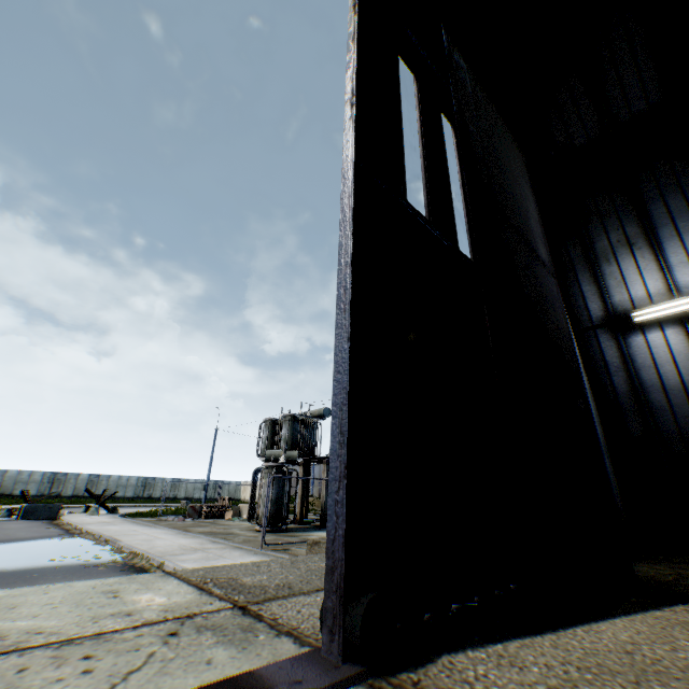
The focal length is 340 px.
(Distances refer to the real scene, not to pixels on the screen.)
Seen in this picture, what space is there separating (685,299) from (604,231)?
301cm

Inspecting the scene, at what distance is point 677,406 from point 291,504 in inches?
1289

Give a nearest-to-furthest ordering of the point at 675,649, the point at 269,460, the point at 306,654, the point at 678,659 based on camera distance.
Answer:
the point at 306,654 < the point at 678,659 < the point at 675,649 < the point at 269,460

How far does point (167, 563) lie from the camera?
838cm

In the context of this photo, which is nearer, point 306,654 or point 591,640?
point 306,654

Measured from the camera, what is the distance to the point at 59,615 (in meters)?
3.24

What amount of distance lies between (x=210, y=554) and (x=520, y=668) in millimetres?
9325

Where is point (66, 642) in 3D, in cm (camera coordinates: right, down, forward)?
(-217, 232, 268)

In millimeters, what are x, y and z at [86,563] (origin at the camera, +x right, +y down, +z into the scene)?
(-6730, 5718, 8992)

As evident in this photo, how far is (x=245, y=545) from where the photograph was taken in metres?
11.5

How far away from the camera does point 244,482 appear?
60688 millimetres

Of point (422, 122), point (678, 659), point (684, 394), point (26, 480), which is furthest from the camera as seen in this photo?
point (26, 480)

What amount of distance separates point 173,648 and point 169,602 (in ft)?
4.32

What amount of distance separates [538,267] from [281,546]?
1127 cm

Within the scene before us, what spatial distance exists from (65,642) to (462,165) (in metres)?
7.22

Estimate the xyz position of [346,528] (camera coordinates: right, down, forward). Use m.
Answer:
(0.01, 1.43, 2.68)

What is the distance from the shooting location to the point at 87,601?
3670 millimetres

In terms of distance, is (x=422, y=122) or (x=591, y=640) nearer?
(x=591, y=640)

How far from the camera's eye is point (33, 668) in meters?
2.29

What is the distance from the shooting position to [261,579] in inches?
189

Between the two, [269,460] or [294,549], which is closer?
[294,549]

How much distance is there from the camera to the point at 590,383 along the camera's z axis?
10125 millimetres

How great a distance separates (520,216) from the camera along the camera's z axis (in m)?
7.53
